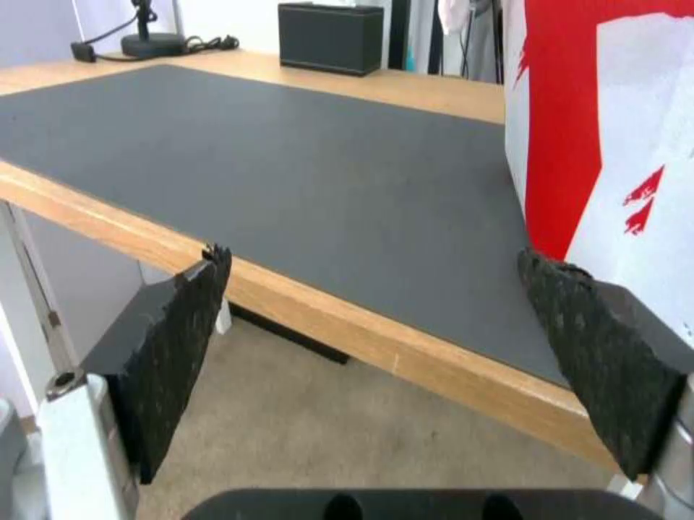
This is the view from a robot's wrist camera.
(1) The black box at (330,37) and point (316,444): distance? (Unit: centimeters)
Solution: About 85.9 cm.
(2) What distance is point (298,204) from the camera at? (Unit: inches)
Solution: About 14.0 in.
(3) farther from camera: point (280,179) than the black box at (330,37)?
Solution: No.
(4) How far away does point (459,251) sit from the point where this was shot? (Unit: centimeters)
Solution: About 30.8 cm.
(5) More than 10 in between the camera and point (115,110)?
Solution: Yes.
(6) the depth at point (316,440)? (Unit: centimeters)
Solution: About 110.0 cm.
